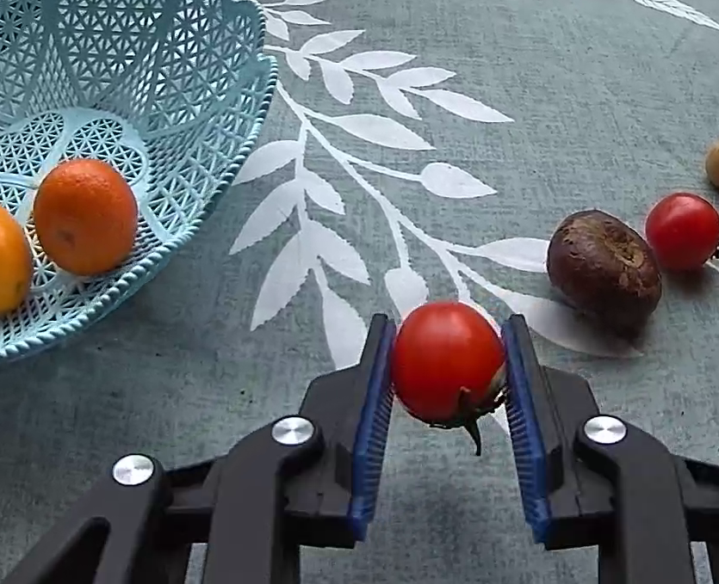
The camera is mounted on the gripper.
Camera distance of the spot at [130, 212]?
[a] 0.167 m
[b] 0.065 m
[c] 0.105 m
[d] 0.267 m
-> a
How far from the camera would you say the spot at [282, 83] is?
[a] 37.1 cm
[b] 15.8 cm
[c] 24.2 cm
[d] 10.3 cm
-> c
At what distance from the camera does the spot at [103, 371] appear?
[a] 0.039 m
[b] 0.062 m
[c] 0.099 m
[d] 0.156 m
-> d
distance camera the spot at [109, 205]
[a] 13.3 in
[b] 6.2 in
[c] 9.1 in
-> b
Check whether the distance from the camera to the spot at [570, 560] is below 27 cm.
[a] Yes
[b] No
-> a
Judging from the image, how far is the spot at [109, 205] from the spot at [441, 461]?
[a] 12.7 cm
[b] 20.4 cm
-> a
